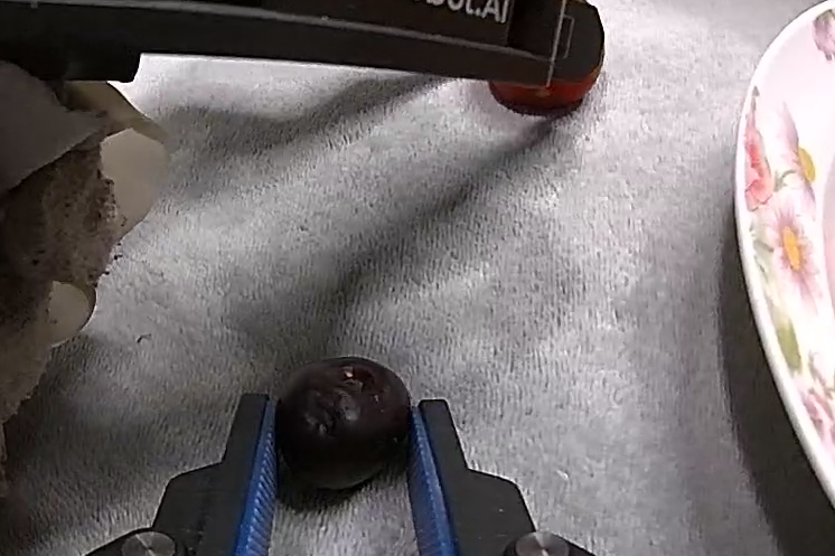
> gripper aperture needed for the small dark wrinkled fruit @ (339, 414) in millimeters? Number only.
22
